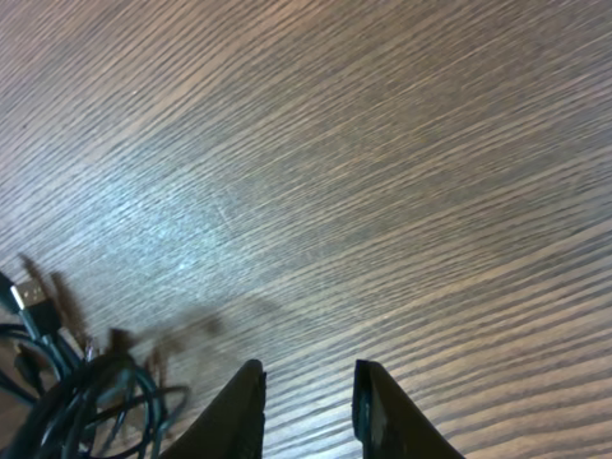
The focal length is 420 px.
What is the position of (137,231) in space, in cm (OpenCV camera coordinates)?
(-8.1, 0.1, 20.0)

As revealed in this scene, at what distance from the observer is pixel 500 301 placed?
159 mm

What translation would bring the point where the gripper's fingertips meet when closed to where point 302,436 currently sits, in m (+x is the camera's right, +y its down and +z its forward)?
(-0.003, 0.065, 0.103)

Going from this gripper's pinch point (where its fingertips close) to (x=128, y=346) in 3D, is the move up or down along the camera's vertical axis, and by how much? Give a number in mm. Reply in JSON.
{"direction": "down", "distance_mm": 26}

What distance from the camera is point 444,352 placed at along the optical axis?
0.557ft

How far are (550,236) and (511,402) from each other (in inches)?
2.77

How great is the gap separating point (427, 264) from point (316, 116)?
7.4 centimetres

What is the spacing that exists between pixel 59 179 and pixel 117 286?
60 millimetres

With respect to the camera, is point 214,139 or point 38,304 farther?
point 38,304

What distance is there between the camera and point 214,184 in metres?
0.18

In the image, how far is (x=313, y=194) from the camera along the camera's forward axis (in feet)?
0.56

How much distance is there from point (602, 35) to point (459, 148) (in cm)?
5.7

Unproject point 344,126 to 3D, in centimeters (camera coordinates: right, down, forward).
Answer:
(1.5, -4.0, 16.2)

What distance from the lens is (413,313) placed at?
0.17 metres

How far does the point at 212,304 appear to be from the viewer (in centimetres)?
19.6

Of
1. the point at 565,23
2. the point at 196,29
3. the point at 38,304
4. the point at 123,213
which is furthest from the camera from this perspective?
the point at 38,304

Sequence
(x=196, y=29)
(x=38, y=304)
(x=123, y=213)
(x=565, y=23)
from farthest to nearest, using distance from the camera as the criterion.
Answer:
(x=38, y=304), (x=123, y=213), (x=196, y=29), (x=565, y=23)

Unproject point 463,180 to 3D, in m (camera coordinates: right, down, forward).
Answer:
(0.059, -0.018, 0.154)

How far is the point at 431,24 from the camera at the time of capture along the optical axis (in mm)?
146

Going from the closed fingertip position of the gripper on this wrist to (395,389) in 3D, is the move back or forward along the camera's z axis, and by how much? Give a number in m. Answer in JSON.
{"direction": "back", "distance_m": 0.019}

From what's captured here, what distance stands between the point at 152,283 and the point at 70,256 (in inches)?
1.92

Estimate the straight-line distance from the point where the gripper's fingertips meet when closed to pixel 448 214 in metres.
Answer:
0.09

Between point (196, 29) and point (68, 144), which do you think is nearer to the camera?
point (196, 29)

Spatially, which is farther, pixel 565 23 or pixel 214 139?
pixel 214 139

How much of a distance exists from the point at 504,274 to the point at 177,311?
0.15 metres

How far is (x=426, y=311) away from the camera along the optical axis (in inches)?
6.63

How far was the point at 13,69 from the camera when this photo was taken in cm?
20.1
